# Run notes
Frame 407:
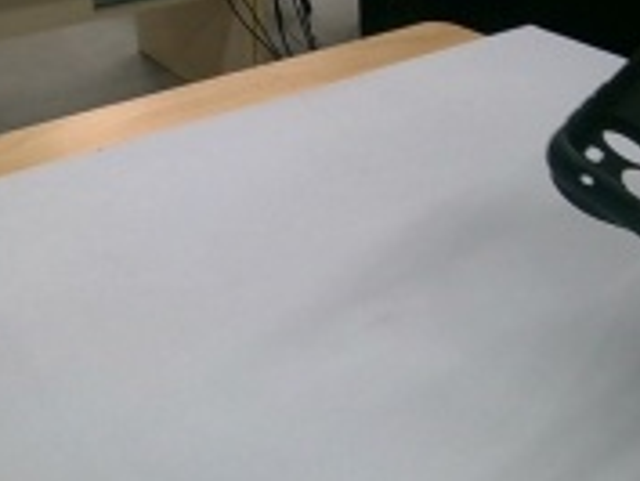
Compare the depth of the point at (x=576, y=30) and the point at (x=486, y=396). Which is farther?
point at (x=576, y=30)

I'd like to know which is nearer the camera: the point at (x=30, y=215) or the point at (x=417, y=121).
point at (x=30, y=215)

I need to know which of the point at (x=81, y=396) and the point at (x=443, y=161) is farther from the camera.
point at (x=443, y=161)

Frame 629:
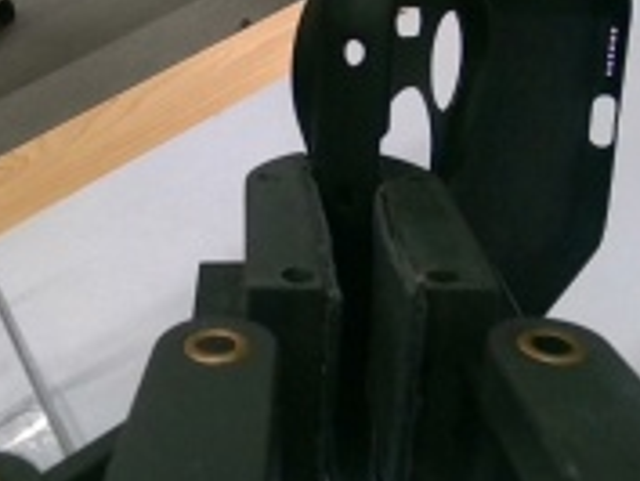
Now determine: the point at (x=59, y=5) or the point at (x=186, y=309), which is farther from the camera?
point at (x=59, y=5)

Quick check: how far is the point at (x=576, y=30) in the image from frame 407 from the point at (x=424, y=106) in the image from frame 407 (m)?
0.938

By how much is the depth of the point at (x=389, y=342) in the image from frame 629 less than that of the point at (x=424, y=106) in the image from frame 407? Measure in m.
0.448

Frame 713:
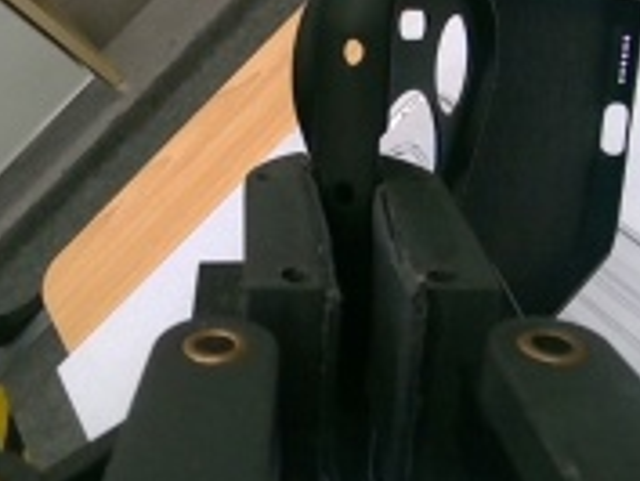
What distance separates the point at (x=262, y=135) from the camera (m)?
0.488

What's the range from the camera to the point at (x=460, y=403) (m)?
0.084

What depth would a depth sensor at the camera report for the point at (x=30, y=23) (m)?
1.380

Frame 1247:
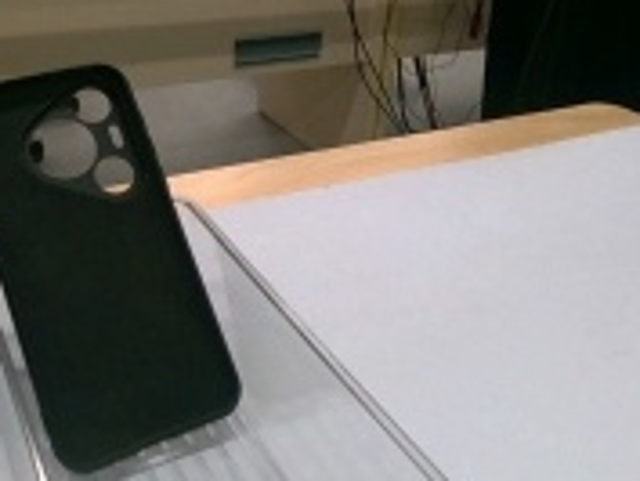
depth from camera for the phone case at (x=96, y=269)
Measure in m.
0.323

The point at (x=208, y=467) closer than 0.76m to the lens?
yes

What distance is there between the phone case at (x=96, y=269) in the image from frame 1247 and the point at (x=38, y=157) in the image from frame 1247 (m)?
0.059

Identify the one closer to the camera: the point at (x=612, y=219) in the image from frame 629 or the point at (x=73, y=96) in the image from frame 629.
point at (x=612, y=219) in the image from frame 629

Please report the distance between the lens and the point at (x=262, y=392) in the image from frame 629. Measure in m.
0.067

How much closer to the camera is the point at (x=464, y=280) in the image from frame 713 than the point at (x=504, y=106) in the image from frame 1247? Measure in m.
1.589

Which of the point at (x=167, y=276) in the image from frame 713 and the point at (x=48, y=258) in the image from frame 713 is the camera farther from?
point at (x=48, y=258) in the image from frame 713

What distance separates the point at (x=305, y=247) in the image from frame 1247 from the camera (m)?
0.470

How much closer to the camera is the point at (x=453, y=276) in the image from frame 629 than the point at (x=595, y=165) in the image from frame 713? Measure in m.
0.109

